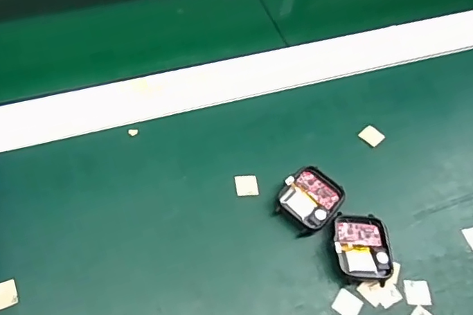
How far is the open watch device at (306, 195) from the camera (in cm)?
32.0
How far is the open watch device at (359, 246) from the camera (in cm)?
30.5
